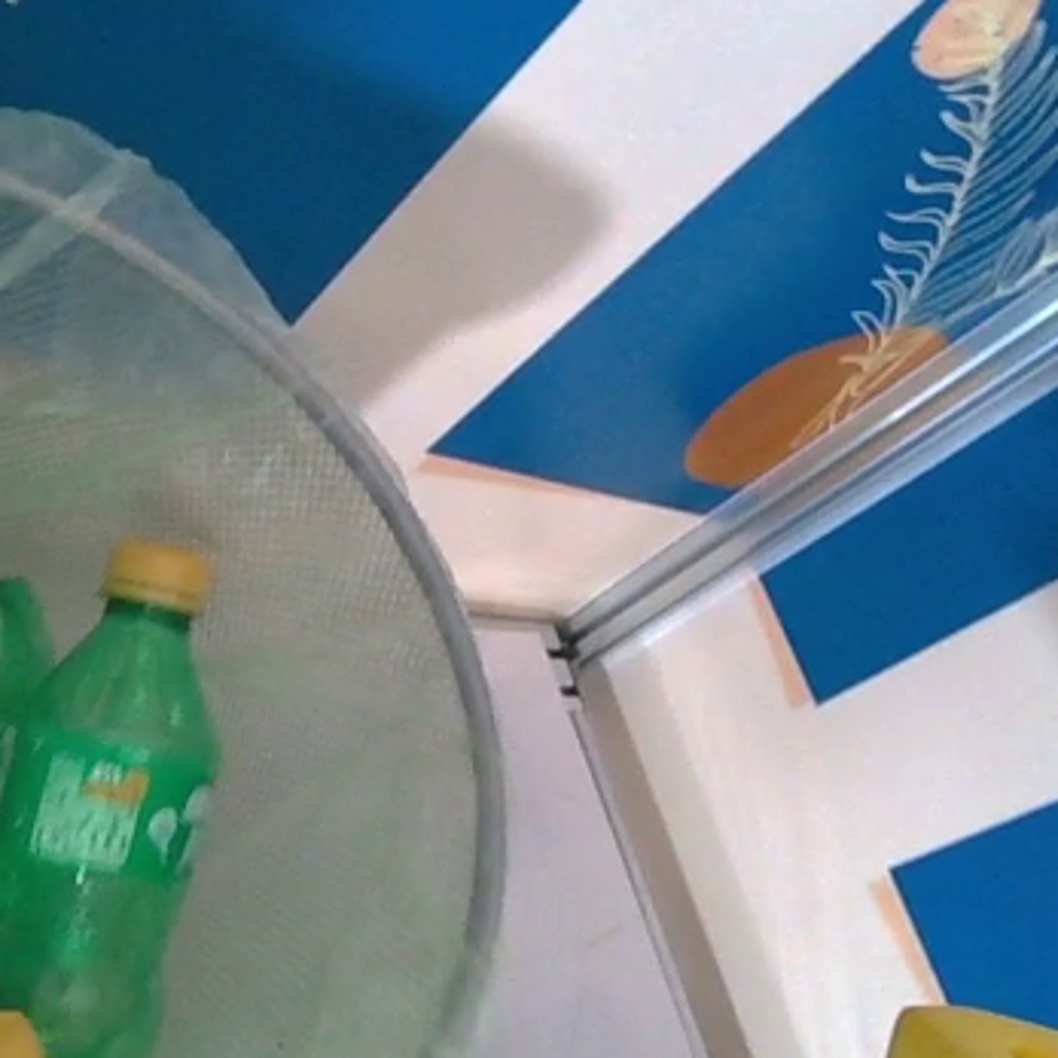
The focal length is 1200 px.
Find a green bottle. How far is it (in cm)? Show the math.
Pixel: (114, 763)
Edges: (2, 796), (195, 839)
Size in pixels = √((195 − 2)² + (839 − 796)²) = 198 px
Actual size ≈ 5.5 cm
Depth = focal length × actual size / size in pixels = 1200 × 5.5 / 198 = 33.3 cm
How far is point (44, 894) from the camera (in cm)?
32.7
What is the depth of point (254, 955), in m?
0.330
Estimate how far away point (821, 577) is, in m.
0.779
